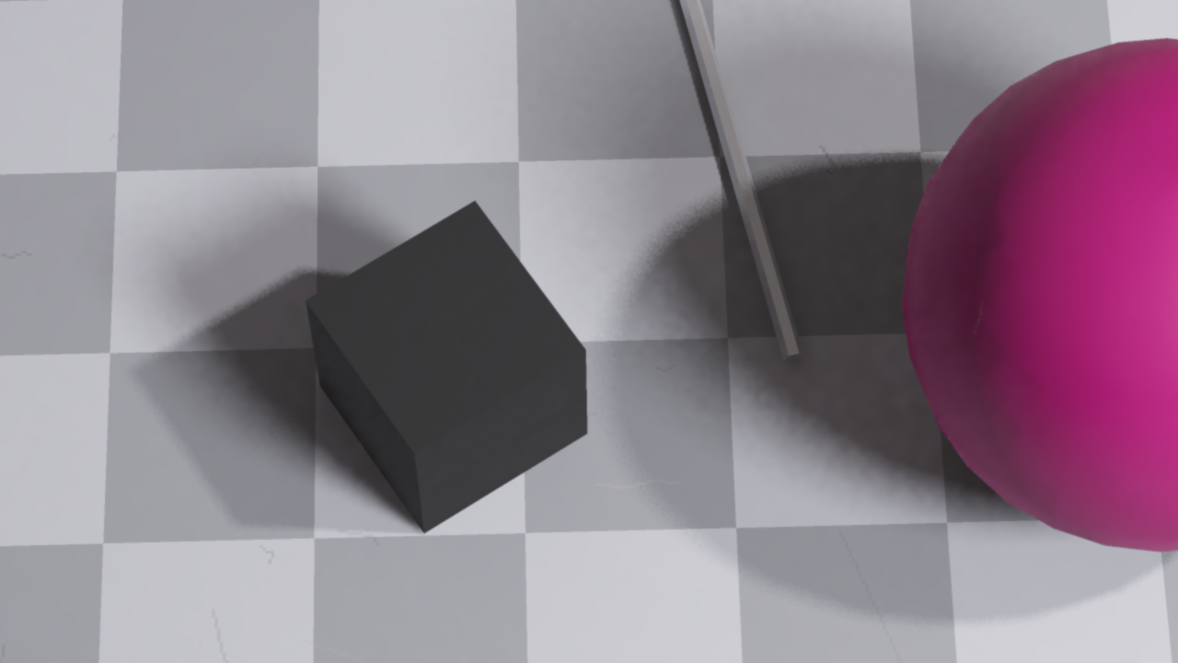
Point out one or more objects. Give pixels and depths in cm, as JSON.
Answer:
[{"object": "block", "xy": [449, 366], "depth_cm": 54.3}]

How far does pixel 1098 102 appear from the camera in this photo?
0.516 meters

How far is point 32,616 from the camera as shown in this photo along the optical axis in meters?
0.558

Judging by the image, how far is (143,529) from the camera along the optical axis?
56.4 centimetres

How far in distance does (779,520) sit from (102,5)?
5.53 inches

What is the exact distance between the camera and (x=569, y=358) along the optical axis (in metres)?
0.543

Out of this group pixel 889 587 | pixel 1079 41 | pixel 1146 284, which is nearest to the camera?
pixel 1146 284

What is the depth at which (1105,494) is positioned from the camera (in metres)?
0.517

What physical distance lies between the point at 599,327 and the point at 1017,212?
88mm

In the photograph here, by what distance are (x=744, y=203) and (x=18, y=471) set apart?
0.120 meters

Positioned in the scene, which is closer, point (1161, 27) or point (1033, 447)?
point (1033, 447)

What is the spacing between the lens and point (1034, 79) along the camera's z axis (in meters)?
0.530

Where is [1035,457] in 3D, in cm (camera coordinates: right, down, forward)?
(6.2, 1.7, 51.8)

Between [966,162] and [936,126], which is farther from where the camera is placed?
[936,126]

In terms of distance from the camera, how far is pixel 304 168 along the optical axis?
1.939ft

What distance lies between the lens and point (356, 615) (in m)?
0.558

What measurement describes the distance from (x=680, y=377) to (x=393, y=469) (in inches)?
1.91

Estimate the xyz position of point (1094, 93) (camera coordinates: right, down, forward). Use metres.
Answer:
(0.070, -0.033, 0.518)
